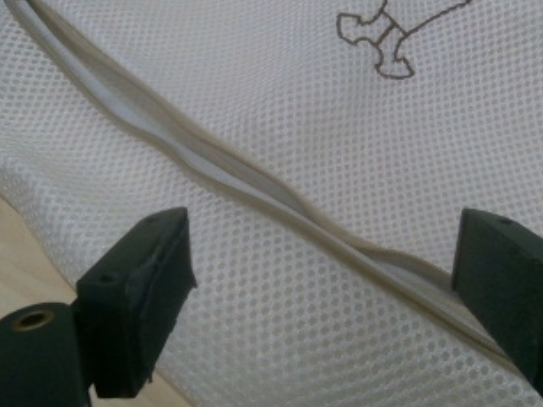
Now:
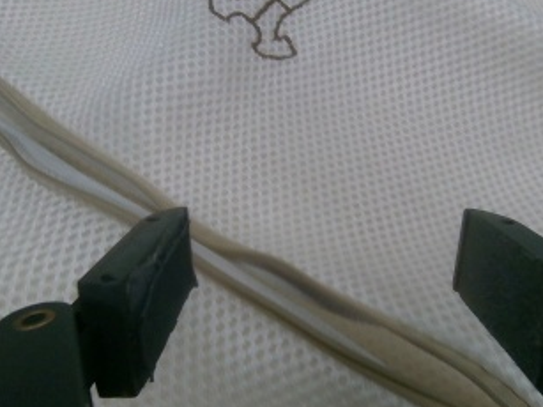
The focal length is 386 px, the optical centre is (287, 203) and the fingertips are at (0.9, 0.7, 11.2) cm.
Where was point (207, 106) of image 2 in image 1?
[338, 121]
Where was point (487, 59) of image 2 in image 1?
out of view
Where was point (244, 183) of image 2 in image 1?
[373, 190]
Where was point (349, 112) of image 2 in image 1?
[463, 127]
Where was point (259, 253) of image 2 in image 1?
[395, 252]
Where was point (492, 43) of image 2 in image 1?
out of view
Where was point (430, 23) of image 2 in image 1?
[542, 44]
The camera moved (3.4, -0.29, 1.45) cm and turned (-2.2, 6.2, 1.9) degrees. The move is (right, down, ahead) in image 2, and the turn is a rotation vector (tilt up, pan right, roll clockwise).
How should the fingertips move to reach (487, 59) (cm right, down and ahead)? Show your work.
Match in image 1: out of view, so can't triangulate
Depth by eye ≈ 19.7 cm
Right of the camera = (x - centre x) × depth / focal length = (487 - 287) × 19.7 / 386 = 10.2 cm
Down from the camera = (y - centre y) × depth / focal length = (59 - 203) × 19.7 / 386 = -7.3 cm
Offset = (right, down, depth) - fingertips = (10.2, -7.3, 19.7) - (0.9, 0.7, 11.2) = (9.3, -8.0, 8.5) cm
Would the fingertips close on that exact spot? no
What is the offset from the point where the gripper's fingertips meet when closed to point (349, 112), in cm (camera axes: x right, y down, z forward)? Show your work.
Match in image 1: (463, 127)
Lens distortion: small
Without the rotation = (463, 127) rotated by (2.2, -6.2, -1.9) degrees = (413, 110)
Parallax in x = 413 - 349 = 64 px
Pixels from centre = 413 - 287 = 126 px
Depth = (focal length × move right - pixels from centre × move ahead) / parallax = (386 × 3.4 - 126 × 1.45) / 64 = (1312.4 - 182.7) / 64 = 1129.7 / 64 = 17.7 cm
Right of the camera = (x - centre x) × depth / focal length = (349 - 287) × 17.7 / 386 = 2.8 cm
Down from the camera = (y - centre y) × depth / focal length = (112 - 203) × 17.7 / 386 = -4.2 cm
Offset = (right, down, depth) - fingertips = (2.8, -4.2, 17.7) - (0.9, 0.7, 11.2) = (1.9, -4.9, 6.5) cm
Would the fingertips close on that exact spot? no
